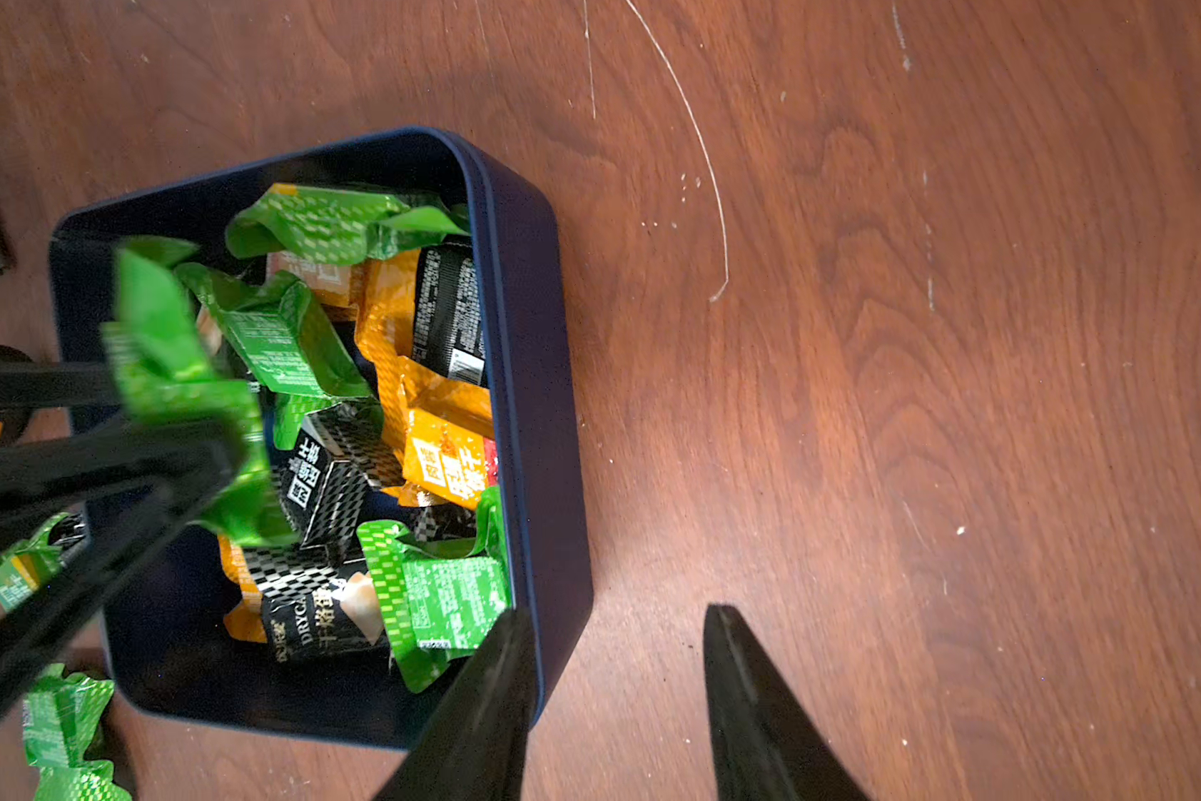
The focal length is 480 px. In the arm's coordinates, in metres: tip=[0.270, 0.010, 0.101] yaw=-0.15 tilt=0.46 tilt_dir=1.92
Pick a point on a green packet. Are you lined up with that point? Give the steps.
Green packet: at (342, 228)
Where the gripper would land: (684, 489)
Gap right in the picture ≈ -0.119 m
Gap up in the picture ≈ 0.091 m
Picture right, in the arm's axes = (cos(yaw), sin(yaw)) = (cos(-0.15), sin(-0.15)) = (0.989, -0.149)
Picture up, in the arm's axes = (-sin(yaw), cos(yaw)) = (0.149, 0.989)
Move = gap right × picture right + gap up × picture up = -0.119 × (0.989, -0.149) + 0.091 × (0.149, 0.989) = (-0.104, 0.108) m
Target = tip + move = (0.270, 0.010) + (-0.104, 0.108) = (0.166, 0.118) m
Distance to move = √((-0.104)² + 0.108²) = 0.150 m
Lined up (within 0.02 m)? 0.150 ≥ 0.02, so no
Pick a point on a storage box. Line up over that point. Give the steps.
Storage box: at (190, 674)
Where the gripper would land: (684, 489)
Gap right in the picture ≈ -0.204 m
Gap up in the picture ≈ -0.078 m
Picture right, in the arm's axes = (cos(yaw), sin(yaw)) = (cos(-0.15), sin(-0.15)) = (0.989, -0.149)
Picture up, in the arm's axes = (-sin(yaw), cos(yaw)) = (0.149, 0.989)
Move = gap right × picture right + gap up × picture up = -0.204 × (0.989, -0.149) + (-0.078) × (0.149, 0.989) = (-0.213, -0.047) m
Target = tip + move = (0.270, 0.010) + (-0.213, -0.047) = (0.057, -0.037) m
Distance to move = √((-0.213)² + (-0.047)²) = 0.218 m
Already lined up (within 0.02 m)? 0.218 ≥ 0.02, so no
